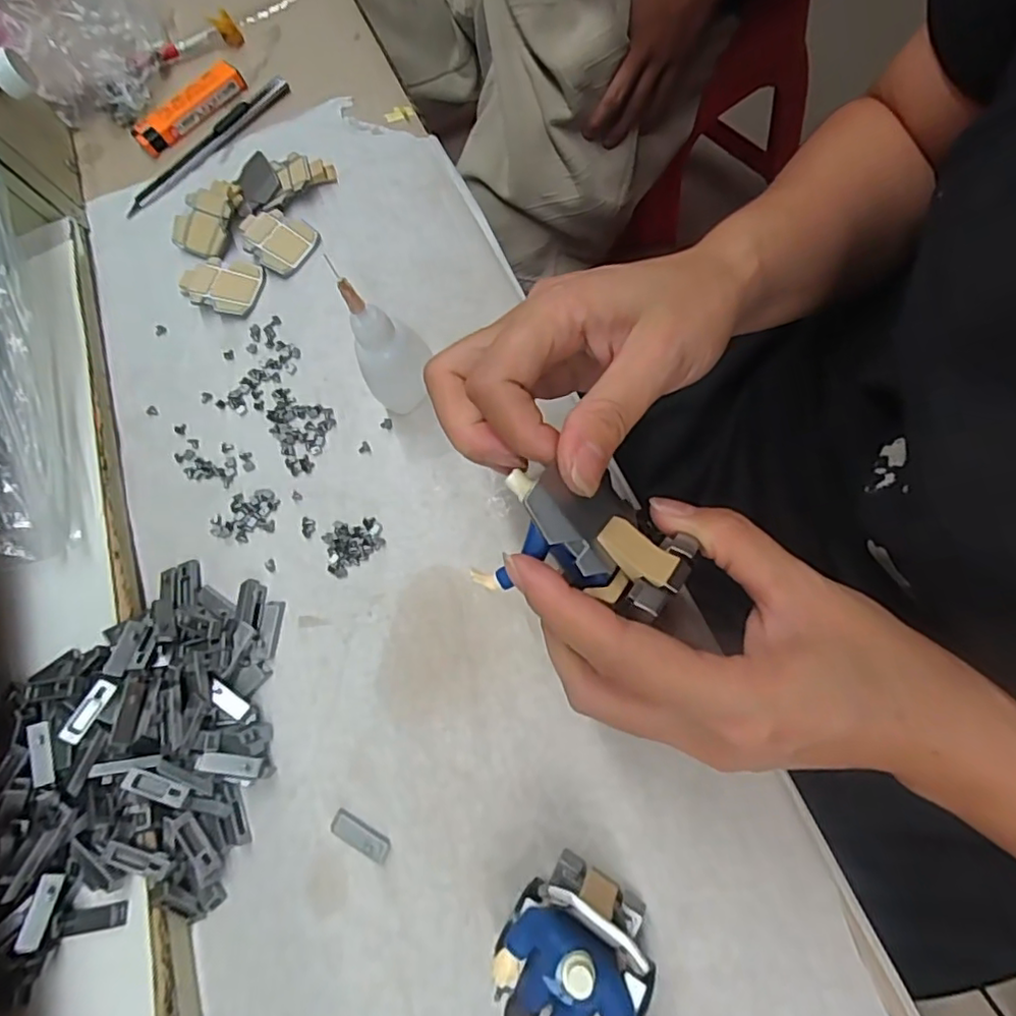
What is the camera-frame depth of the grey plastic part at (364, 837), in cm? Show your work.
Edge pixels: (332, 818), (389, 856)
Real span across the view ~ 2.6 cm
Span in the image = sqrt((389 - 332)**2 + (856 - 818)**2) = 69 px
Focal length ~ 620 px
Depth = focal length * real span / span in the image = 620 * 2.6 / 69 = 23.4 cm
